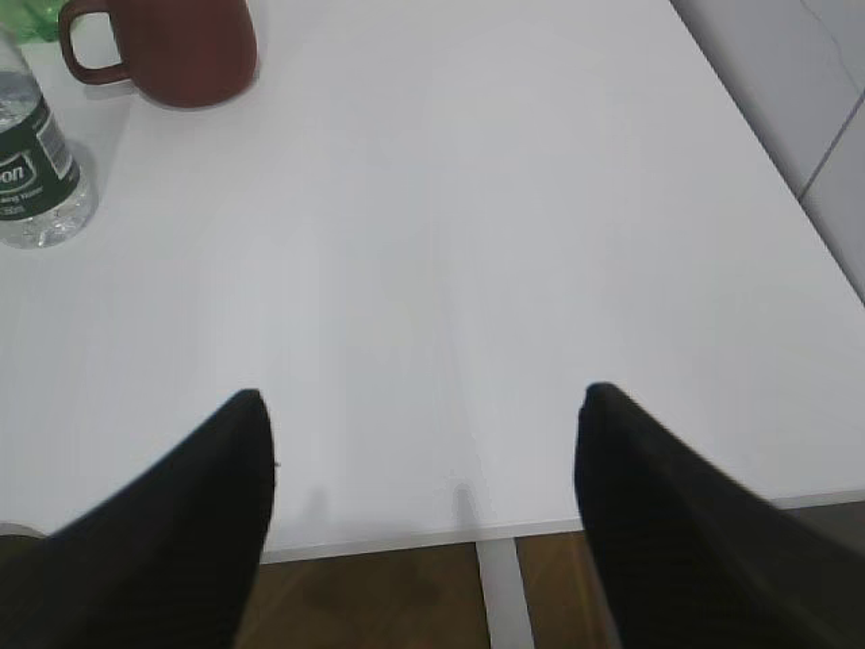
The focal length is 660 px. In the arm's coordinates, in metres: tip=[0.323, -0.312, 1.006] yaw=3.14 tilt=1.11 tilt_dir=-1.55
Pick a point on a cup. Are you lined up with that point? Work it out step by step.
Cup: pixel (187, 50)
Where the gripper would land if lowered straight down: (446, 647)
Offset right in the picture ≈ -0.140 m
Offset up in the picture ≈ 0.309 m
Picture right, in the arm's axes = (cos(yaw), sin(yaw)) = (cos(3.14), sin(3.14)) = (-1.000, 0.002)
Picture up, in the arm's axes = (-sin(yaw), cos(yaw)) = (-0.002, -1.000)
Move = offset right × picture right + offset up × picture up = -0.140 × (-1.000, 0.002) + 0.309 × (-0.002, -1.000) = (0.139, -0.309) m
New position = tip + move = (0.323, -0.312) + (0.139, -0.309) = (0.462, -0.621) m
Distance to move = √(0.139² + (-0.309)²) = 0.339 m
Lined up (within 0.02 m)? 0.339 ≥ 0.02, so no
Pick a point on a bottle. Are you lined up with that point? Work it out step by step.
Bottle: pixel (46, 195)
Where the gripper would land if lowered straight down: (446, 647)
Offset right in the picture ≈ -0.195 m
Offset up in the picture ≈ 0.204 m
Picture right, in the arm's axes = (cos(yaw), sin(yaw)) = (cos(3.14), sin(3.14)) = (-1.000, 0.002)
Picture up, in the arm's axes = (-sin(yaw), cos(yaw)) = (-0.002, -1.000)
Move = offset right × picture right + offset up × picture up = -0.195 × (-1.000, 0.002) + 0.204 × (-0.002, -1.000) = (0.195, -0.204) m
New position = tip + move = (0.323, -0.312) + (0.195, -0.204) = (0.518, -0.516) m
Distance to move = √(0.195² + (-0.204)²) = 0.282 m
Lined up (within 0.02 m)? 0.282 ≥ 0.02, so no
